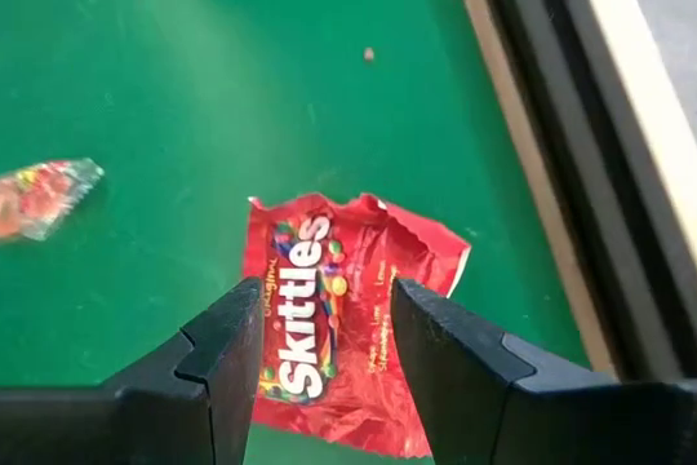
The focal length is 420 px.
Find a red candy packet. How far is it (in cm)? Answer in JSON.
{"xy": [331, 251], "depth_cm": 13.3}
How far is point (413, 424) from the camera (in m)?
0.128
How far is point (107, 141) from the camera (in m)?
0.172
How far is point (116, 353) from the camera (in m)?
0.159
